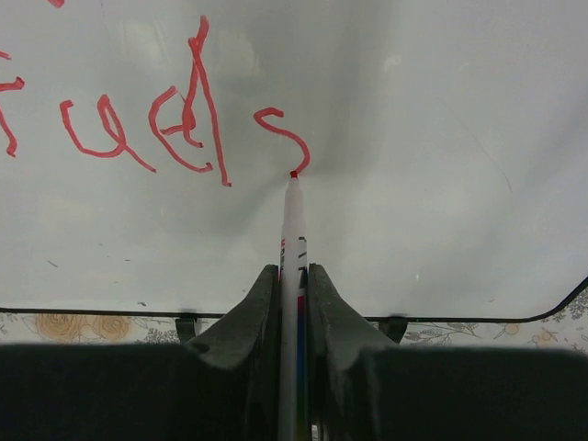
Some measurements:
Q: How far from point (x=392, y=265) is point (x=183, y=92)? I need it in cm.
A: Around 15.5 cm
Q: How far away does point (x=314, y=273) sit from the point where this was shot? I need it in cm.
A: Around 13.3 cm
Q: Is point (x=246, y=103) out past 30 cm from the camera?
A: No
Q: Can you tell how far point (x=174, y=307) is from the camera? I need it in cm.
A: Around 28.3 cm
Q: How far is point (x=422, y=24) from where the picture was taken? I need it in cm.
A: Around 13.3 cm
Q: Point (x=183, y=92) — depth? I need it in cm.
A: Around 15.4 cm
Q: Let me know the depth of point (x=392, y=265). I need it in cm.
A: Around 24.1 cm
